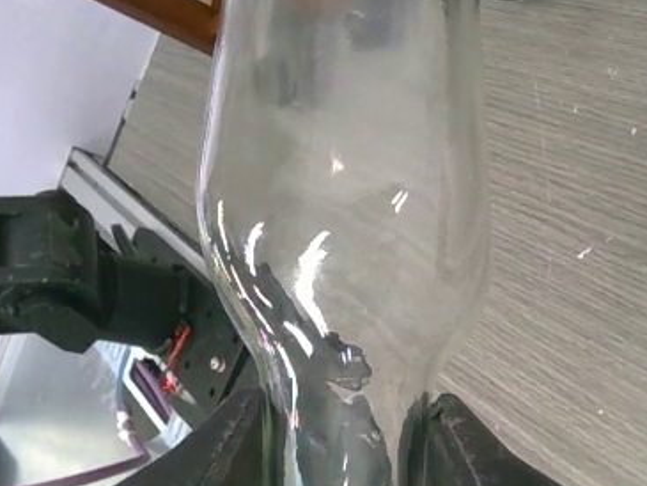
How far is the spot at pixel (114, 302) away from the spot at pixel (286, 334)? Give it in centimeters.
41.3 centimeters
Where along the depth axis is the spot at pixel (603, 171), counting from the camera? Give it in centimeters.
34.7 centimeters
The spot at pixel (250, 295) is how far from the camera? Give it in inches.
5.3 inches
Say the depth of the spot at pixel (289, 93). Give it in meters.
0.139 meters
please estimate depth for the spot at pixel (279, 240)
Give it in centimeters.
13.4 centimeters
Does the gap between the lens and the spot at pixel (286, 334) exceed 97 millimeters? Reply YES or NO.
YES
